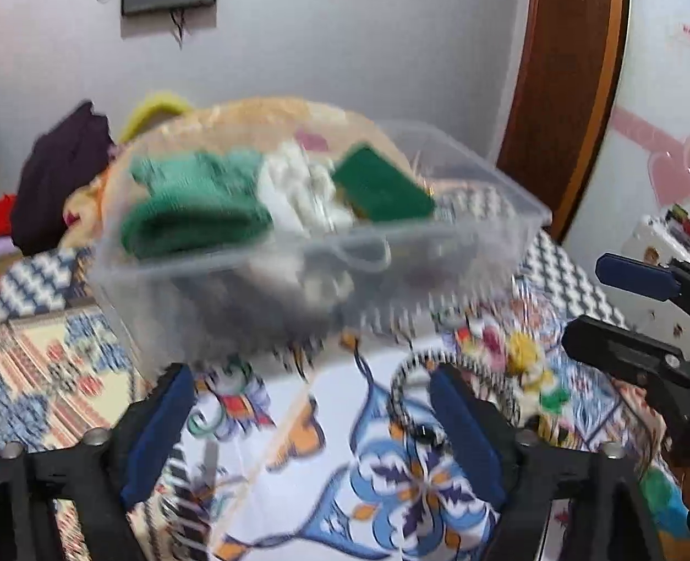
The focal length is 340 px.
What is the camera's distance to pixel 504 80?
73.28 inches

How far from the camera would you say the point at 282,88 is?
138.1cm

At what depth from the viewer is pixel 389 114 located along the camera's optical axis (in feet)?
5.641

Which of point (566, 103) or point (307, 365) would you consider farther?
point (566, 103)

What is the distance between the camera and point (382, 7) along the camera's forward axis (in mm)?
1275

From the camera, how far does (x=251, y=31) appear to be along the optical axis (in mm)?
1138

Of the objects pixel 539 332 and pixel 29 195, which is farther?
pixel 29 195

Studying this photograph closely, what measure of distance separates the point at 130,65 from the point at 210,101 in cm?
41.7

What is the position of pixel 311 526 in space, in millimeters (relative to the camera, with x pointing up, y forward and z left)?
(-105, 116, 12)

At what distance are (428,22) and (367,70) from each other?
0.494m

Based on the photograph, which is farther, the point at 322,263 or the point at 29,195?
the point at 29,195

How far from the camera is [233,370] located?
0.168 m

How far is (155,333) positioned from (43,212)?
0.683 metres

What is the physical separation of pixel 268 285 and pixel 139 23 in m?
1.508

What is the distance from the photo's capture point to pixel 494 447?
0.068m

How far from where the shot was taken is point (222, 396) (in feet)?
0.511

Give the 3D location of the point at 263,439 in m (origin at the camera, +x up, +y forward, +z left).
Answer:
(-0.075, 0.143, 0.037)

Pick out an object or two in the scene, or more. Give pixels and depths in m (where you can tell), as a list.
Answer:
- white cloth (299, 191): 0.174 m
- green knitted cloth (192, 213): 0.111 m
- black-and-white headband (399, 386): 0.174 m
- clear plastic box (494, 246)
- wooden door (571, 59)
- green-and-yellow sponge (382, 186): 0.187 m
